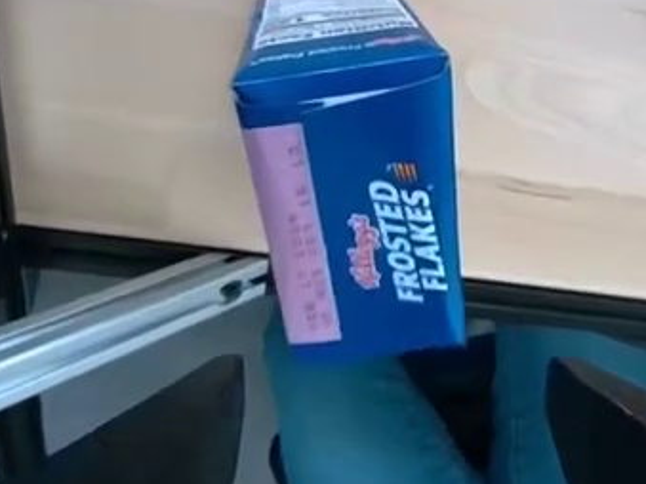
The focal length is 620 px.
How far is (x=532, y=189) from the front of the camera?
0.879 feet

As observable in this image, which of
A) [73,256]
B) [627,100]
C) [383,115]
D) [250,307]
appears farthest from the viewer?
[250,307]

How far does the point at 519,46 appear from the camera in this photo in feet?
0.778

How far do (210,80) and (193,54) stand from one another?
0.012 m

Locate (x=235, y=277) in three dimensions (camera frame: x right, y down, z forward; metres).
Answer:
(-0.038, 0.016, 0.270)

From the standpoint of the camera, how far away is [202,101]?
0.249 metres

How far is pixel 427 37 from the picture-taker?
0.408ft

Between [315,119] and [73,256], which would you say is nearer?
[315,119]

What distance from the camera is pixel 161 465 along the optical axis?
6.9cm

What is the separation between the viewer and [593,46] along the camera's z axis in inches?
9.33

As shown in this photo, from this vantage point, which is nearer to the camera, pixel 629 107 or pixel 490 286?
pixel 629 107

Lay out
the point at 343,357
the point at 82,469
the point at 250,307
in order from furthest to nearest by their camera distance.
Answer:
the point at 250,307, the point at 343,357, the point at 82,469

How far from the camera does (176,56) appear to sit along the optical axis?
240 mm

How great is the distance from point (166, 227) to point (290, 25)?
0.150 metres

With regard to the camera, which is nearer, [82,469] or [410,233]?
[82,469]

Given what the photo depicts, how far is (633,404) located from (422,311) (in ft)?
0.218

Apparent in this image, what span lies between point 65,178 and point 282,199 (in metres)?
0.169

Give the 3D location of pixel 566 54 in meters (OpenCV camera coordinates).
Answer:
(0.094, -0.072, 0.238)

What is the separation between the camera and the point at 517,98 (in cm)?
24.7

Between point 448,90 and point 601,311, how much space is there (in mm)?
225

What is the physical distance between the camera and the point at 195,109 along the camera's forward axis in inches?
9.89

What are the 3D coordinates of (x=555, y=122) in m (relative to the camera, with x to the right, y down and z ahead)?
(0.095, -0.049, 0.252)
